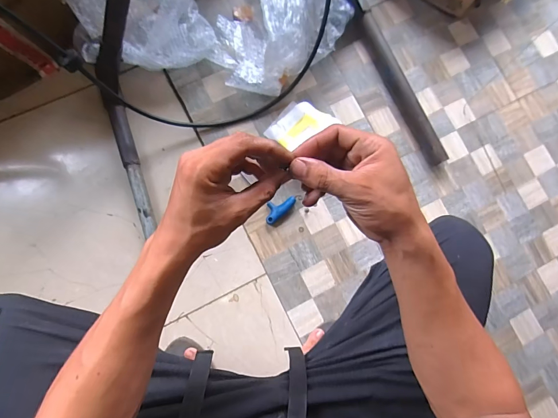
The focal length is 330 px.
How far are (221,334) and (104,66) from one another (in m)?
0.642

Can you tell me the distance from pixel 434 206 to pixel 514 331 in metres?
0.353

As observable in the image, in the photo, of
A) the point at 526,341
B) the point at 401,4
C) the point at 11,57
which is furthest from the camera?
the point at 401,4

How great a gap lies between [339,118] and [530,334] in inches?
27.47

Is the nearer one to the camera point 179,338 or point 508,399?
point 508,399

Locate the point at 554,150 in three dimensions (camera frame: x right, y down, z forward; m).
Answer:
(0.722, -0.153, 0.856)

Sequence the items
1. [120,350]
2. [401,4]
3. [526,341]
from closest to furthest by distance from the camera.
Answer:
[120,350] → [526,341] → [401,4]

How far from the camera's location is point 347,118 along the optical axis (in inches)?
32.76

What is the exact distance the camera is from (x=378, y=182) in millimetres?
287

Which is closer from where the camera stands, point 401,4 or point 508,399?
point 508,399

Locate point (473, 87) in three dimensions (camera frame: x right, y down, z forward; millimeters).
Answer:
(507, -316, 851)

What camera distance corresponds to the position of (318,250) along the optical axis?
776mm

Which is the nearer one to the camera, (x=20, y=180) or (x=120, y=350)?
(x=120, y=350)

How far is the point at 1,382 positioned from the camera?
0.381 meters

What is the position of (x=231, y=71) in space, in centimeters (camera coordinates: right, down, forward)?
(-10.9, -31.9, 75.8)

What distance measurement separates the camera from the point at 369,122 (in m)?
0.835

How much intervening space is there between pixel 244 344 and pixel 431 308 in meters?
0.506

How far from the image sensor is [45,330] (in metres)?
0.408

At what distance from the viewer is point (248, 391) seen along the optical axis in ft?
1.388

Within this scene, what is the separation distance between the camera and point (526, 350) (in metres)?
0.780

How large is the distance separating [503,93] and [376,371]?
0.820 m

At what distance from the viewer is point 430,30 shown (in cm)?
88.2

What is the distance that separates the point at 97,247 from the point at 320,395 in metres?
0.593
